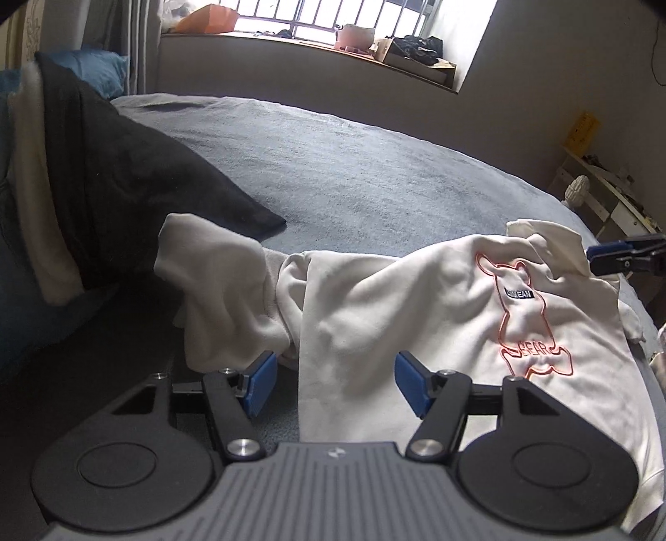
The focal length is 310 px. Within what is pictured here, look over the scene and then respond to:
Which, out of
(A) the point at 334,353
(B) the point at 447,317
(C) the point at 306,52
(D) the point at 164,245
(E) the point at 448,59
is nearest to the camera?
(D) the point at 164,245

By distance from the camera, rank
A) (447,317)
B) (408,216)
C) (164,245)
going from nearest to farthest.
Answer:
(164,245)
(447,317)
(408,216)

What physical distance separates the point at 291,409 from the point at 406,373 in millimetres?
100

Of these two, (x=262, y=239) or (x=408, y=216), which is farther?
(x=408, y=216)

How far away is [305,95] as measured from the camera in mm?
1239

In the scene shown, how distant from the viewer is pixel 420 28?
4.892 feet

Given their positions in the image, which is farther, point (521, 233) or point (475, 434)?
point (521, 233)

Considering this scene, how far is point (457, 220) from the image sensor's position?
1.493 ft

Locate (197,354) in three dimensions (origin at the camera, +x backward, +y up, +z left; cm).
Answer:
(-18.6, -4.6, 9.0)

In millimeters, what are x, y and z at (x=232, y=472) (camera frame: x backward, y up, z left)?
(-51, -37, 20)

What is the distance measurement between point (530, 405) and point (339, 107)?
1.49 metres

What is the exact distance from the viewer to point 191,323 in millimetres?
183

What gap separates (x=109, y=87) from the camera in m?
0.52

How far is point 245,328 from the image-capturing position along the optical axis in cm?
19.8

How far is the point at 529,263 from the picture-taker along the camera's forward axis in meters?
0.37

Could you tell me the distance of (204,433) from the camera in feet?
0.52

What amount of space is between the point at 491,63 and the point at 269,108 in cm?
120.8

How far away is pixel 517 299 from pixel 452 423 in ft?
1.05

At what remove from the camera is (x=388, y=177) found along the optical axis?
492 millimetres

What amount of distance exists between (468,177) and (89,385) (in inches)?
28.84

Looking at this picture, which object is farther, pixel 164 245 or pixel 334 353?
pixel 334 353

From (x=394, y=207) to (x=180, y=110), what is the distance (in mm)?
509

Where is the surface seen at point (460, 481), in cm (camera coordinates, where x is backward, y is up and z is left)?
(-4.8, -3.8, -2.5)
